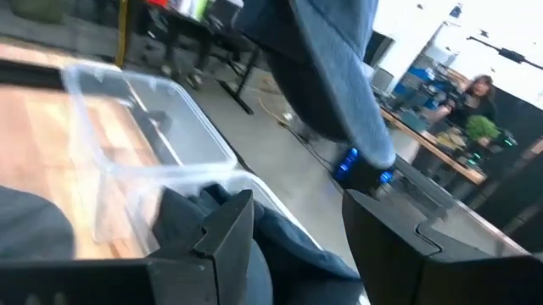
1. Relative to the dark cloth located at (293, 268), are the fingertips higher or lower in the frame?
higher
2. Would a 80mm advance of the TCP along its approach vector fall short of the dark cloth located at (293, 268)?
yes
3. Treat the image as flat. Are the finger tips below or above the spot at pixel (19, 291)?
above
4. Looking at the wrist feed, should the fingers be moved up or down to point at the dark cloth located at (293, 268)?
down
